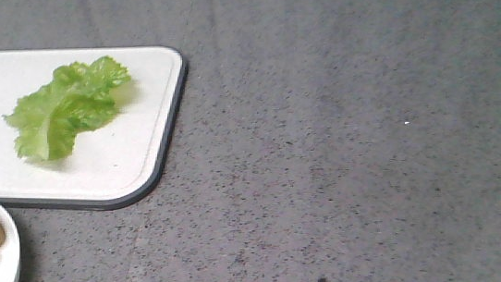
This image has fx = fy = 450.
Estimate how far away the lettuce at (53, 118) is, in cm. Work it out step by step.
Actual size ≈ 13.7 cm
Endpoints: (15, 150), (120, 64)
Size in pixels = √((120 - 15)² + (150 - 64)²) = 136 px
Distance = focal length · actual size / size in pixels = 450 · 13.7 / 136 = 45.3 cm
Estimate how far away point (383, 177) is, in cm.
37.3
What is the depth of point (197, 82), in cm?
48.7
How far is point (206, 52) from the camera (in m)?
0.521
